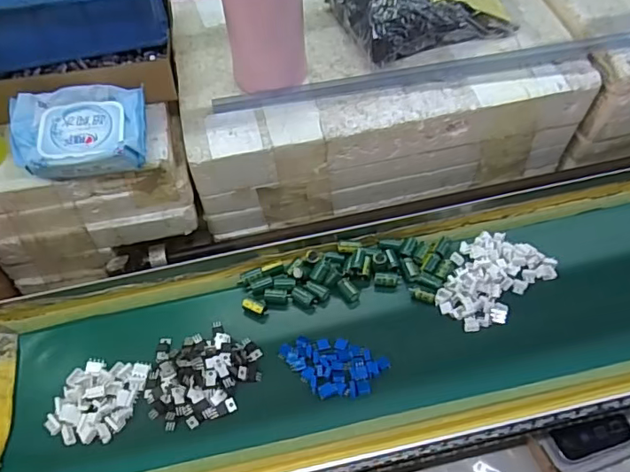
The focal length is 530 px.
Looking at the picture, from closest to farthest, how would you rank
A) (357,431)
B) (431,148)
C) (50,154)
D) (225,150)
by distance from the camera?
(357,431)
(50,154)
(225,150)
(431,148)

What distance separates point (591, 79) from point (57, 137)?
0.544 meters

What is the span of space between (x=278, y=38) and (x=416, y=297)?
0.287 meters

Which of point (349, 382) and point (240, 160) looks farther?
point (240, 160)

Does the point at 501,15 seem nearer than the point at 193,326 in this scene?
No

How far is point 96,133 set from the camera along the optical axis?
0.499 metres

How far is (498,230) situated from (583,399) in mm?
170

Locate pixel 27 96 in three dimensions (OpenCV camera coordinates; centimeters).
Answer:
(-27.7, -13.5, 50.1)

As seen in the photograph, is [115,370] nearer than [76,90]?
Yes

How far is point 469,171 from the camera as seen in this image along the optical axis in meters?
0.641

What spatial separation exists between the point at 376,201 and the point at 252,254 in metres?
0.198

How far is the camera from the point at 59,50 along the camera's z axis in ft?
1.718

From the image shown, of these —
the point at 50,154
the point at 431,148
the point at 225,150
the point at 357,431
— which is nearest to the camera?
the point at 357,431

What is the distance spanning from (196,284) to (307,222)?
0.609ft

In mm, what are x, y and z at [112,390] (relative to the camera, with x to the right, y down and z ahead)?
(-173, 132, 445)

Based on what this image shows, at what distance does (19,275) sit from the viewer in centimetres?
59.6

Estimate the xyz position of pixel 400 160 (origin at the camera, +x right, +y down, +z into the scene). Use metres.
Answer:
(0.095, -0.084, 0.602)

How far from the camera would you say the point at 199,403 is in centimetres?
43.4

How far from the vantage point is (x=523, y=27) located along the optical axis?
2.002ft

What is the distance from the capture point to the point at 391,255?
0.513 m

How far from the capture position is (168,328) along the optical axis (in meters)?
0.488

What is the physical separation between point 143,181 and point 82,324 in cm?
15.2

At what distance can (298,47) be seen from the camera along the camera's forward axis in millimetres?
551
